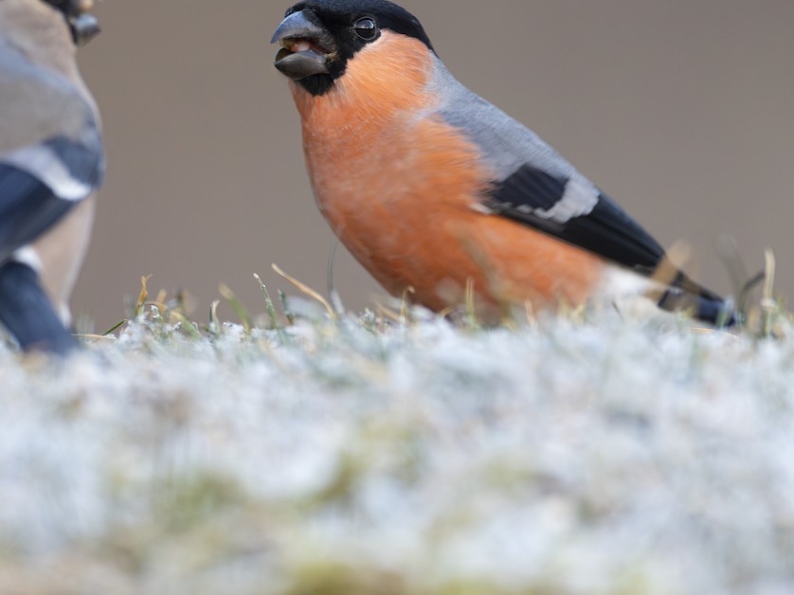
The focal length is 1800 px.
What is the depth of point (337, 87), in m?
0.470
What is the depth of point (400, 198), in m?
0.447
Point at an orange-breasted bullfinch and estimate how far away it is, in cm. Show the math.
Position in the image: (452, 176)
Opposite edges: (271, 40), (714, 322)
Apparent size = sqrt((714 - 271)^2 + (322 - 40)^2) = 525 px
Physical size ≈ 13.5 cm
Distance from the camera = focal length * physical size / apparent size = 1800 * 13.5 / 525 = 46.3 cm
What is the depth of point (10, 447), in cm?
30.6
